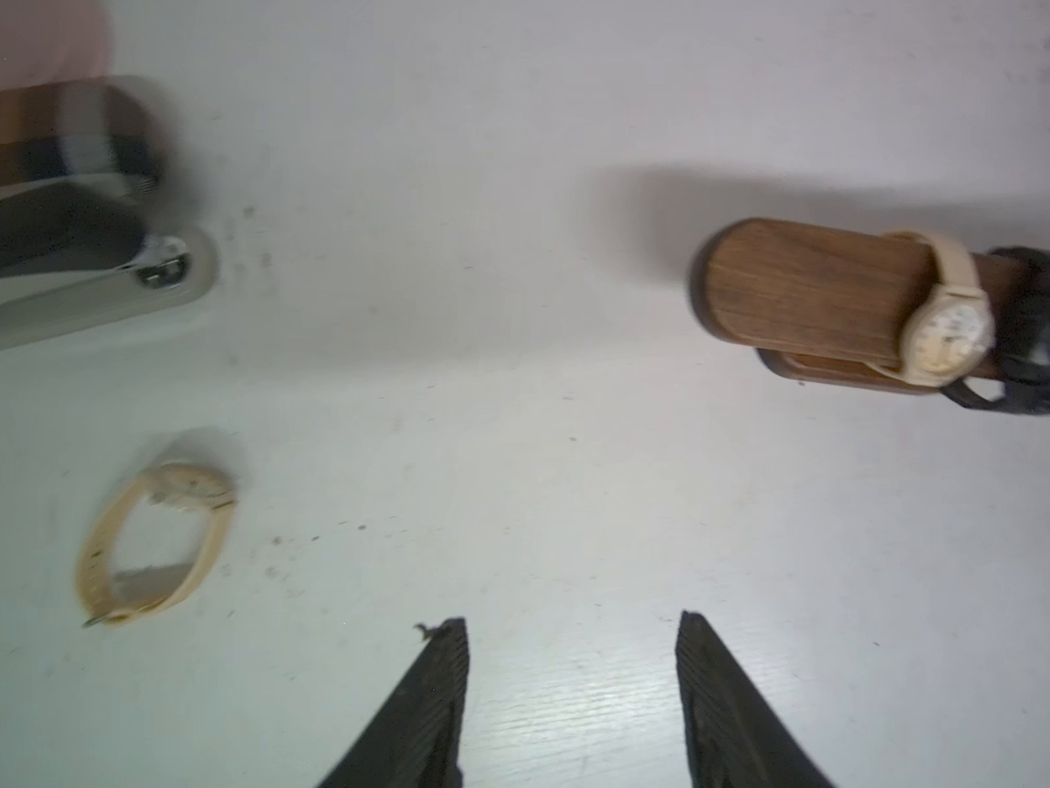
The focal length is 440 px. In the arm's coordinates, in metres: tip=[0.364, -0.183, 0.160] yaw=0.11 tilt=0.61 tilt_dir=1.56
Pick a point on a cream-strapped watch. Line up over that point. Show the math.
Cream-strapped watch: pixel (949, 329)
Spot straight below the gripper: (554, 527)
Error right in the picture ≈ 0.152 m
Error up in the picture ≈ 0.083 m
Picture right, in the arm's axes = (cos(yaw), sin(yaw)) = (cos(0.11), sin(0.11)) = (0.994, 0.110)
Picture up, in the arm's axes = (-sin(yaw), cos(yaw)) = (-0.110, 0.994)
Move = error right × picture right + error up × picture up = 0.152 × (0.994, 0.110) + 0.083 × (-0.110, 0.994) = (0.142, 0.099) m
Goal = tip + move = (0.364, -0.183) + (0.142, 0.099) = (0.506, -0.084) m
Length of the move = √(0.142² + 0.099²) = 0.173 m
Lined up to begin with (within 0.02 m)? 0.173 ≥ 0.02, so no
